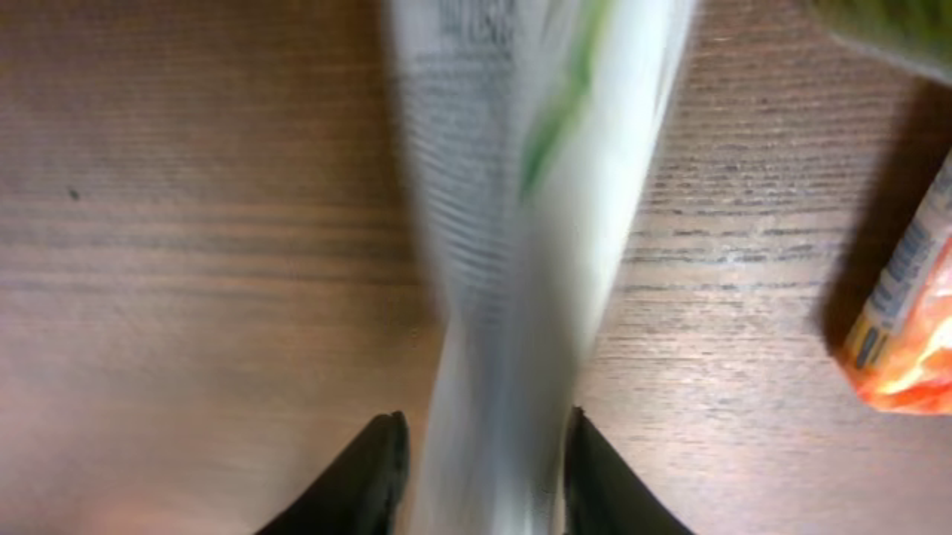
Q: Euclidean distance, fingertips → the green-lidded jar? Use cm. A rough figure will do. Digits only.
A: 12
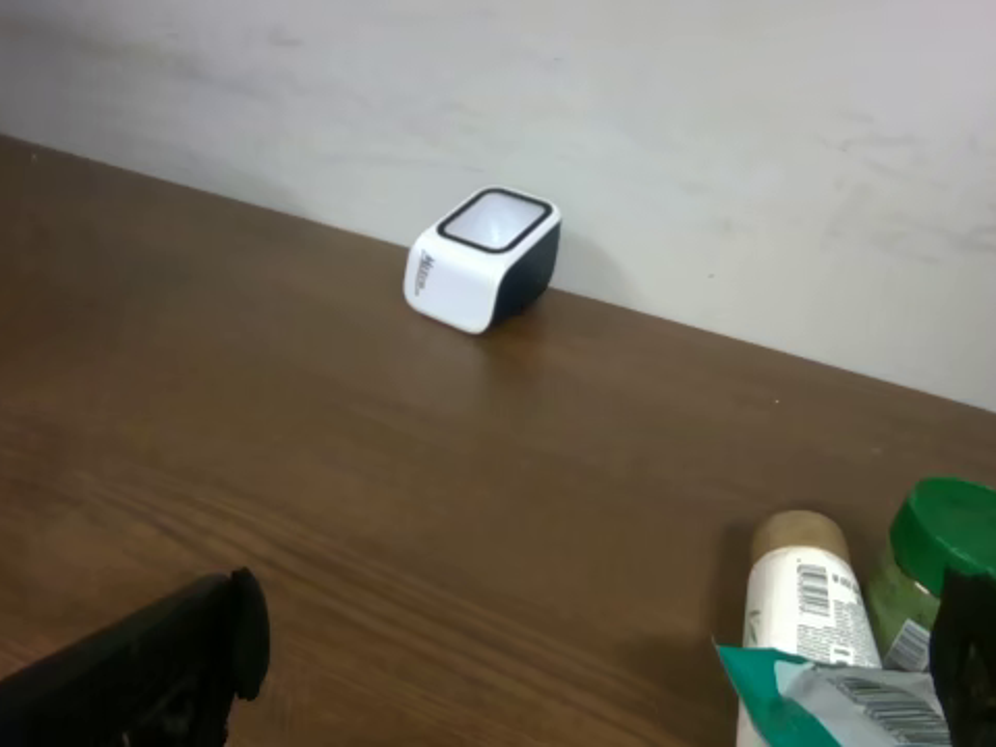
Q: Euclidean distance, fingertips → the green-lidded jar? Use cm. A rough figure will do. Digits only.
A: 24
